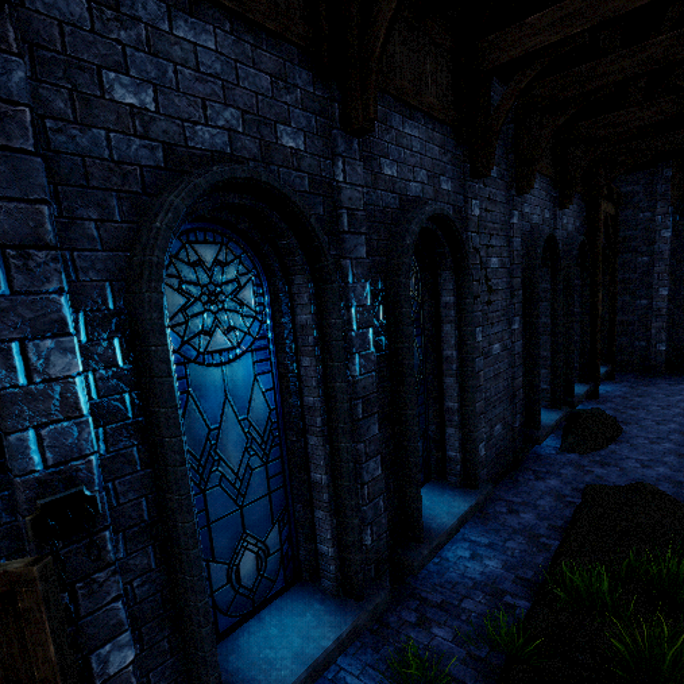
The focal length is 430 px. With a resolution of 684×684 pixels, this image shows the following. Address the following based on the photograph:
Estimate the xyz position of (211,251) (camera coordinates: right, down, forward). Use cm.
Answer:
(-113, -76, 373)

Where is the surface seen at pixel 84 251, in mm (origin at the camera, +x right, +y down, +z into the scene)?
(-1551, -535, 2581)

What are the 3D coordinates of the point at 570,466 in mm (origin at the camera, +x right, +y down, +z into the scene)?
(4548, 2511, 8657)

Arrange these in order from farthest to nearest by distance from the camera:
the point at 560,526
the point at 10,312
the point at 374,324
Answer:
the point at 560,526 → the point at 374,324 → the point at 10,312

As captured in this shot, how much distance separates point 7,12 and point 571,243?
1179 cm

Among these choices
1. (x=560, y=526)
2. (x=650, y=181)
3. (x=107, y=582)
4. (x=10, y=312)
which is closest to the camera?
(x=10, y=312)

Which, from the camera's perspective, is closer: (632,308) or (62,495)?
(62,495)

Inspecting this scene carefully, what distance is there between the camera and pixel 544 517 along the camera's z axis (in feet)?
22.3

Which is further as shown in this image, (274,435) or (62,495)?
(274,435)

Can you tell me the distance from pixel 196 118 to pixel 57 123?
0.97m

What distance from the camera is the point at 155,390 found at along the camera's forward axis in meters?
2.71

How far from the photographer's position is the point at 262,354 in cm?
416

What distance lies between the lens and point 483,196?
727 cm

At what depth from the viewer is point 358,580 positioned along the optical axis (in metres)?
4.26

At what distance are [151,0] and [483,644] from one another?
20.3 ft

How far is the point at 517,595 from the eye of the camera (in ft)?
16.7

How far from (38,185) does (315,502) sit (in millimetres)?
3453

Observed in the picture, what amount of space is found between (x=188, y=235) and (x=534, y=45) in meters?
5.27

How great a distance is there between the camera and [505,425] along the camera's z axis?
8.28 meters

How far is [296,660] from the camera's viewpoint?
3.59 metres

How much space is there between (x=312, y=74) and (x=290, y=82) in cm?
33

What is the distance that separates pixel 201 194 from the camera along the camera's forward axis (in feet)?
9.64

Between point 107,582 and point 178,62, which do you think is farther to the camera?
point 178,62
